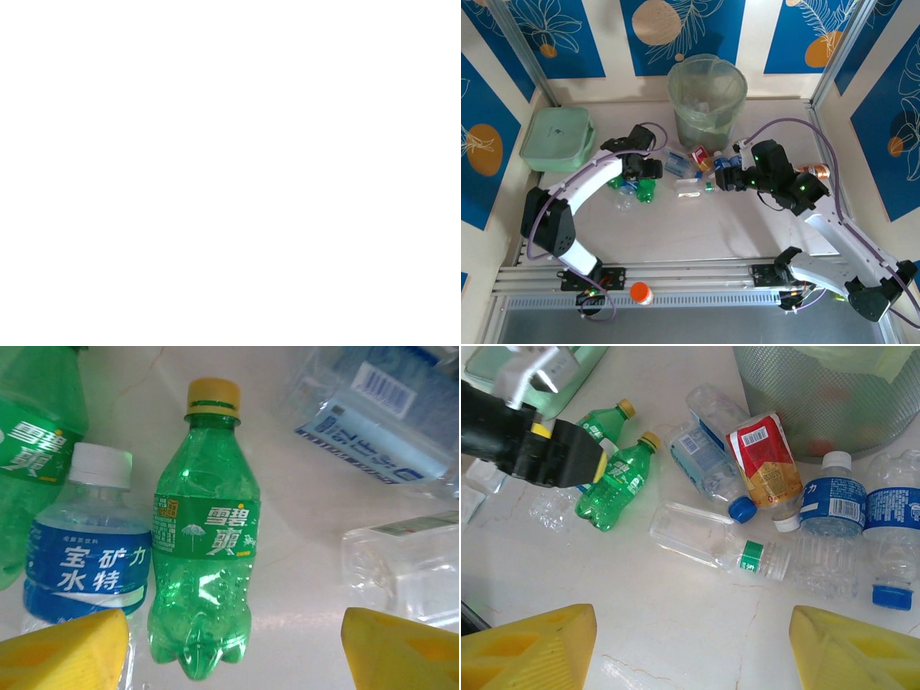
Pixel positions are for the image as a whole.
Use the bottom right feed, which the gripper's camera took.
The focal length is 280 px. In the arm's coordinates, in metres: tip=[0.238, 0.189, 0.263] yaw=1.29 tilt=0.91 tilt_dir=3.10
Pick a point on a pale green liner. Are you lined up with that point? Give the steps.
Pale green liner: pixel (854, 359)
Spot straight below the gripper: (756, 633)
Error right in the image ≈ 0.098 m
Error up in the image ≈ 0.176 m
Image right, in the arm's axes = (cos(yaw), sin(yaw)) = (cos(1.29), sin(1.29)) = (0.277, 0.961)
Image up, in the arm's axes = (-sin(yaw), cos(yaw)) = (-0.961, 0.277)
Move = error right × image right + error up × image up = 0.098 × (0.277, 0.961) + 0.176 × (-0.961, 0.277) = (-0.142, 0.143) m
New position = tip + move = (0.238, 0.189) + (-0.142, 0.143) = (0.096, 0.332) m
Length of the move = √((-0.142)² + 0.143²) = 0.202 m
Lined up (within 0.02 m)? 0.202 ≥ 0.02, so no
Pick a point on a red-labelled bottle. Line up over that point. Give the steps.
Red-labelled bottle: pixel (766, 464)
Spot straight below the gripper: (756, 633)
Error right in the image ≈ 0.031 m
Error up in the image ≈ 0.160 m
Image right, in the arm's axes = (cos(yaw), sin(yaw)) = (cos(1.29), sin(1.29)) = (0.277, 0.961)
Image up, in the arm's axes = (-sin(yaw), cos(yaw)) = (-0.961, 0.277)
Move = error right × image right + error up × image up = 0.031 × (0.277, 0.961) + 0.160 × (-0.961, 0.277) = (-0.145, 0.074) m
New position = tip + move = (0.238, 0.189) + (-0.145, 0.074) = (0.093, 0.263) m
Length of the move = √((-0.145)² + 0.074²) = 0.163 m
Already lined up (within 0.02 m)? 0.163 ≥ 0.02, so no
